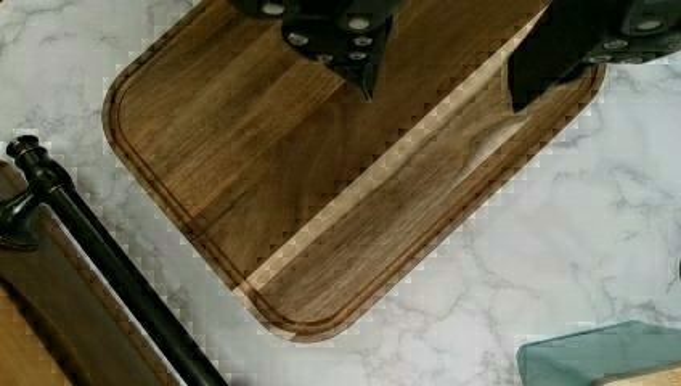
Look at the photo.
[request] camera to the spot at 309,348 distance pls
Reply in plain English.
[reply] Roughly 42.5 cm.
[request] How much distance separates the camera from the spot at 122,92? Reply in plain English.
[reply] The camera is 45.6 cm from the spot at 122,92.
[request] Is the spot at 326,230 less than 60 cm out from the lens?
[reply] Yes.
[request] Find out if the spot at 244,100 is farther than 30 cm from the camera
[reply] Yes.
